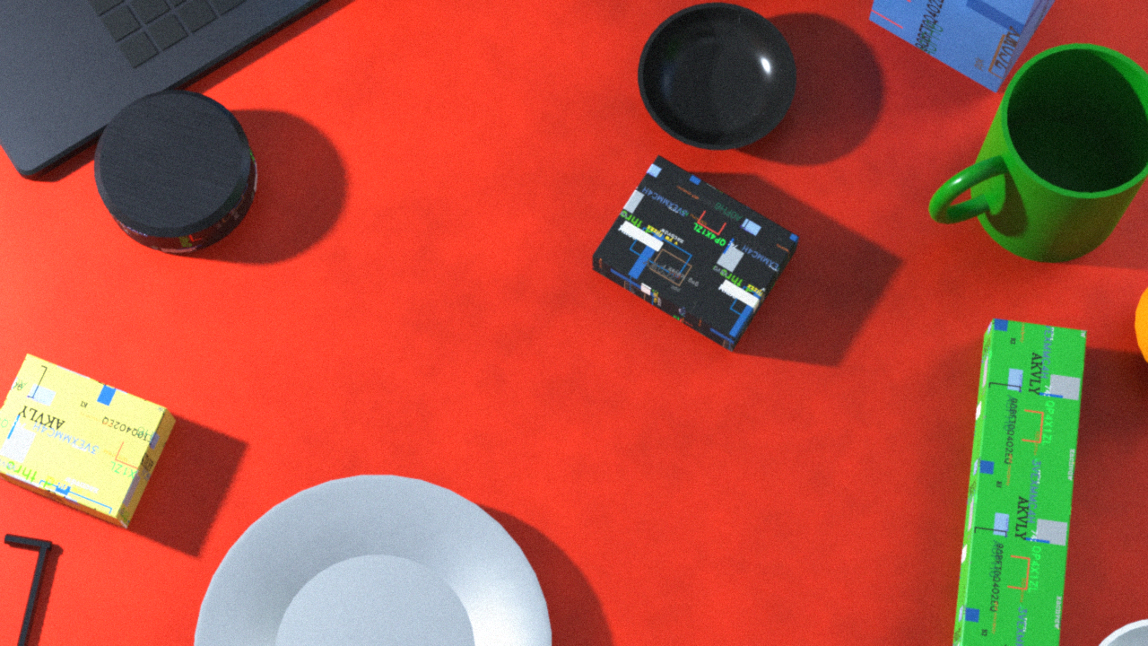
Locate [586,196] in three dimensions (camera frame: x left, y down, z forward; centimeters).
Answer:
(-0.7, -7.0, 132.8)

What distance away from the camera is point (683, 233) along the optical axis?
50.92 inches

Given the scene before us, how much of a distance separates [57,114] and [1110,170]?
0.581 meters

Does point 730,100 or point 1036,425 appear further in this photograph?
point 730,100

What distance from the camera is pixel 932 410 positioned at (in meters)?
1.292

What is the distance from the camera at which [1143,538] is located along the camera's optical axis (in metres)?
1.271

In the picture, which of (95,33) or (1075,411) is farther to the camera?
(95,33)

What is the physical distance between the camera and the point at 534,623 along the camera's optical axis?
1.246m

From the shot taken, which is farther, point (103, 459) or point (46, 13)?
point (46, 13)

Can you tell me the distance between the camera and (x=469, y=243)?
4.334 feet

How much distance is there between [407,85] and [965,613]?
423 millimetres

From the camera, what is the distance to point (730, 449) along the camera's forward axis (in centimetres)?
128.7

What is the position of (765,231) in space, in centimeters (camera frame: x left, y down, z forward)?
(-10.3, -4.9, 129.3)

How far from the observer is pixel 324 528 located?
1.266 m

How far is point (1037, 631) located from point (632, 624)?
208 millimetres

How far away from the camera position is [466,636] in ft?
4.123

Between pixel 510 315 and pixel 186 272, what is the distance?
0.588 feet
